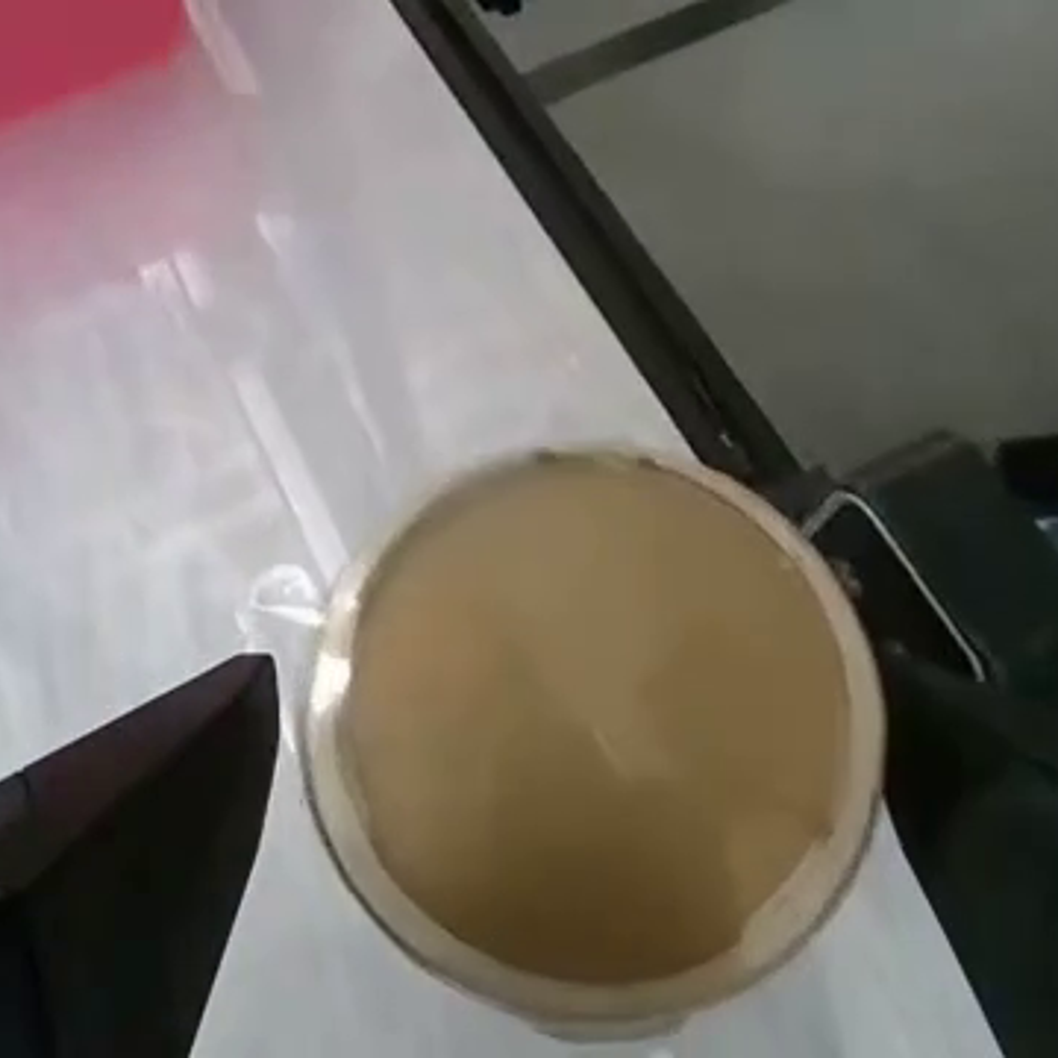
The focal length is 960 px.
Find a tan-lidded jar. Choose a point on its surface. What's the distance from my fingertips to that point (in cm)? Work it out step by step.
Where the fingertips would meet: pixel (585, 704), depth ≈ 11.0 cm
Tan-lidded jar: pixel (592, 721), depth ≈ 9.9 cm
Ahead = object depth - fingertip depth = 9.9 - 11.0 = -1.1 cm
Right of the fingertips ≈ 0.0 cm
Down from the fingertips ≈ 0.0 cm
Straight-line distance = sqrt(ahead^2 + right^2 + down^2) = sqrt((-1.1)^2 + 0.0^2 + 0.0^2) = 1.1 cm
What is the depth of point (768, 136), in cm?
127.3
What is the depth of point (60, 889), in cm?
6.2
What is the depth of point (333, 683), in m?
0.100
